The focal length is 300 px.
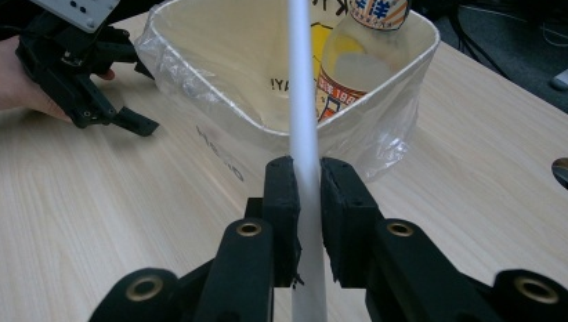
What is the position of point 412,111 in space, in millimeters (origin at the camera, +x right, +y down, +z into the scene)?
(99, -38, 233)

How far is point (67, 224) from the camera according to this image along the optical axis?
0.876 feet

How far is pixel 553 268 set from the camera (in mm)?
262

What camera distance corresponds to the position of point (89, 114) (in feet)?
0.886

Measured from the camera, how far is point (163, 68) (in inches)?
6.95

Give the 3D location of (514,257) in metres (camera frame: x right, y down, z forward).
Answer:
(0.204, 0.086, 0.266)

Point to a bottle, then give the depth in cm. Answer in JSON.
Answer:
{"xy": [346, 72], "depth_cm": 20.8}

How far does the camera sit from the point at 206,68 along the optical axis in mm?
260

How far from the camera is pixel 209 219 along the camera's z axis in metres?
0.275

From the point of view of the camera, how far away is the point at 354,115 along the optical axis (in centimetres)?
16.5

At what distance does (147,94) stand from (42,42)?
0.116m

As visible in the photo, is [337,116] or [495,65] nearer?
[337,116]

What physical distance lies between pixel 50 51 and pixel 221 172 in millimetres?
185

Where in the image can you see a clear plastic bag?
(187, 100)

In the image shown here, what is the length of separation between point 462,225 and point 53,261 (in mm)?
365

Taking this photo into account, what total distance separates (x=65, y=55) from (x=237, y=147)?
21.0 centimetres

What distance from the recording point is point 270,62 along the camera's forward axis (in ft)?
1.079

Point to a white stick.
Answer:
(301, 100)

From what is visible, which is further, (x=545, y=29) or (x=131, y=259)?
(x=545, y=29)

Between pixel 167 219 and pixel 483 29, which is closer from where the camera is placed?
pixel 167 219
